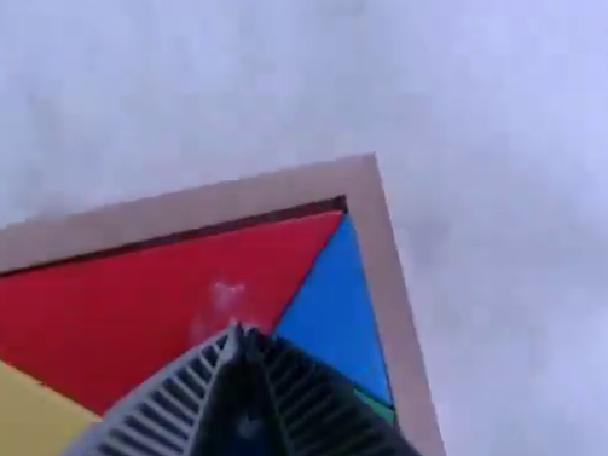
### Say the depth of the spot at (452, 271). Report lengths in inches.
5.5 in

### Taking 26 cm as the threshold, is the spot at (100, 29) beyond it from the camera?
no

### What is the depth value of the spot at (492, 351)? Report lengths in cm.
14.0 cm

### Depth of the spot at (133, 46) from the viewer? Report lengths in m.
0.126 m

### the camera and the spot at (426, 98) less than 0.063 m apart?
no

